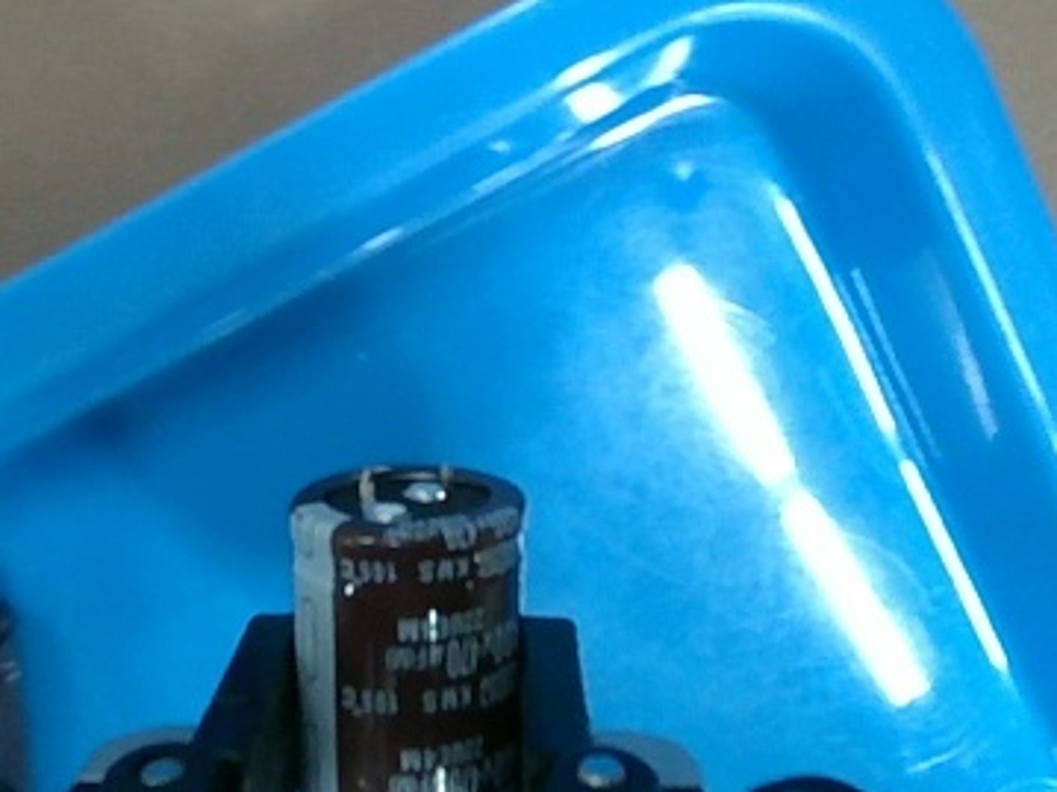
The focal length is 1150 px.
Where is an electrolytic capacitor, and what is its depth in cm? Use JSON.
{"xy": [407, 672], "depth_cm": 13.8}
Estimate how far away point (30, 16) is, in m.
0.175
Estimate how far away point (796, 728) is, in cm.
19.9
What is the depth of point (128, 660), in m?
0.191
